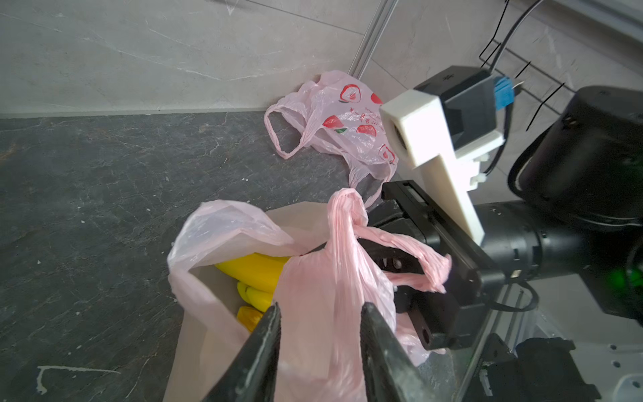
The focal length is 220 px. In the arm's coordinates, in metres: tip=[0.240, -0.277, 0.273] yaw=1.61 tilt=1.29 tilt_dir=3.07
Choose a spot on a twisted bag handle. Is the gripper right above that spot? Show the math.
Twisted bag handle: pixel (400, 244)
Where the gripper would land: (239, 396)
Error right in the picture ≈ 0.039 m
Error up in the picture ≈ 0.034 m
Picture right, in the arm's axes = (cos(yaw), sin(yaw)) = (cos(1.61), sin(1.61)) = (-0.039, 0.999)
Picture up, in the arm's axes = (-sin(yaw), cos(yaw)) = (-0.999, -0.039)
Move = error right × picture right + error up × picture up = 0.039 × (-0.039, 0.999) + 0.034 × (-0.999, -0.039) = (-0.035, 0.038) m
Target = tip + move = (0.240, -0.277) + (-0.035, 0.038) = (0.205, -0.239) m
Distance to move = √((-0.035)² + 0.038²) = 0.052 m
Lined up (within 0.02 m)? 0.052 ≥ 0.02, so no
